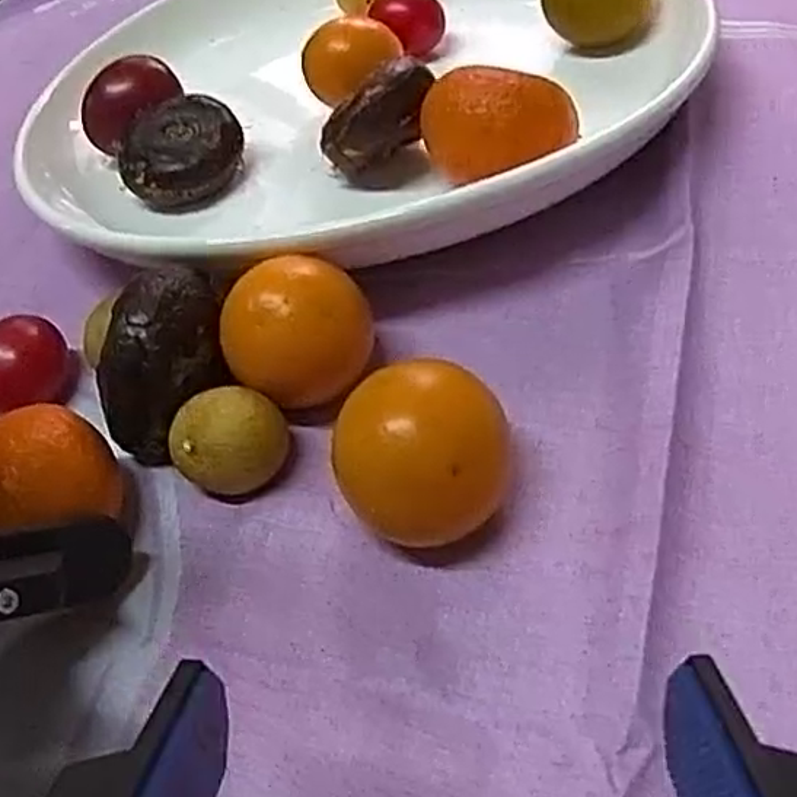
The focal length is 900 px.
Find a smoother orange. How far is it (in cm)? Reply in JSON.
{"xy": [483, 118], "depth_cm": 23.2}
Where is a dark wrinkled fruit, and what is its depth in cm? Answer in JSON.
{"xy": [159, 356], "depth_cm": 19.9}
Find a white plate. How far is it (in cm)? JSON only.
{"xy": [232, 32], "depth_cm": 36.5}
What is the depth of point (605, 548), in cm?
17.8
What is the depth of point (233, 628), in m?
0.183
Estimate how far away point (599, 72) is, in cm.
29.5
